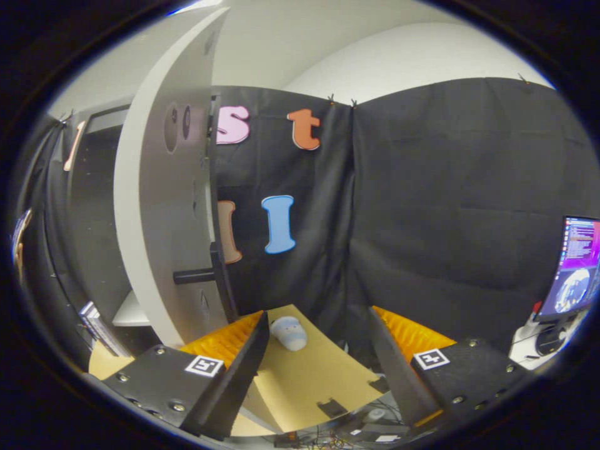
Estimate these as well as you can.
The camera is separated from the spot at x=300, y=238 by 115 centimeters.
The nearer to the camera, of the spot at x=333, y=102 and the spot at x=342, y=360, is the spot at x=342, y=360.
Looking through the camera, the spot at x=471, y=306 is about 57 centimeters away.
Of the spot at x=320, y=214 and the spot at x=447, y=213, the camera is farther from the spot at x=320, y=214.
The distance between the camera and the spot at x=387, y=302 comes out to 98 centimeters.
